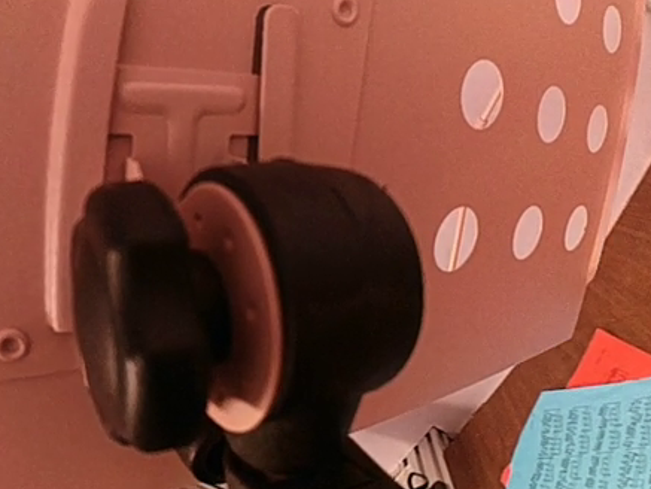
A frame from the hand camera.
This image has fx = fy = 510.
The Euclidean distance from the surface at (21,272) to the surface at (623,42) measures 209 mm.
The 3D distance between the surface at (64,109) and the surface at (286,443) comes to 60 mm.
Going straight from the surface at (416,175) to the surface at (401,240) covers 63 mm.
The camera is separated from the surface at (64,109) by 71 mm.
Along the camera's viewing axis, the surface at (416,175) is 120 mm out.
